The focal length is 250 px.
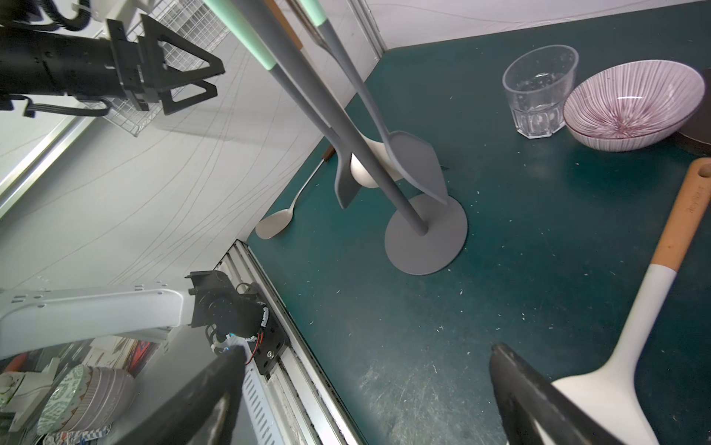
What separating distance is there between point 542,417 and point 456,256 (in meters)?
0.305

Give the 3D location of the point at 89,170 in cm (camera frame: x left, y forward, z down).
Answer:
(57.1, 51.8, -9.1)

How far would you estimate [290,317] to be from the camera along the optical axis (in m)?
0.492

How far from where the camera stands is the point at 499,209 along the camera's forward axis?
1.193 feet

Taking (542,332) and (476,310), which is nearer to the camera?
(542,332)

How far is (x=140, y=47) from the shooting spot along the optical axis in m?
0.273

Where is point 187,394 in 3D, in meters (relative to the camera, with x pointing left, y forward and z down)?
(0.048, 0.068, 0.045)

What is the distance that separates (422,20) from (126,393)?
3.809 ft

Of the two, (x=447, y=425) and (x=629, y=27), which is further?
(x=629, y=27)

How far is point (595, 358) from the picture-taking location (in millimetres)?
240

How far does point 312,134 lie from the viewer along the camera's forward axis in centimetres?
76.8

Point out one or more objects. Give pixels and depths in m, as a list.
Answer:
- white spatula [615,370]: 0.223 m

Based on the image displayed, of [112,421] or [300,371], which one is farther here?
[112,421]

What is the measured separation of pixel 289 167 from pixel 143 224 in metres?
0.379

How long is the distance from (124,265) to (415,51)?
36.53 inches

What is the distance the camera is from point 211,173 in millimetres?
645

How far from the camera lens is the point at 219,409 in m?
0.082

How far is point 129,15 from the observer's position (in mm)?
271
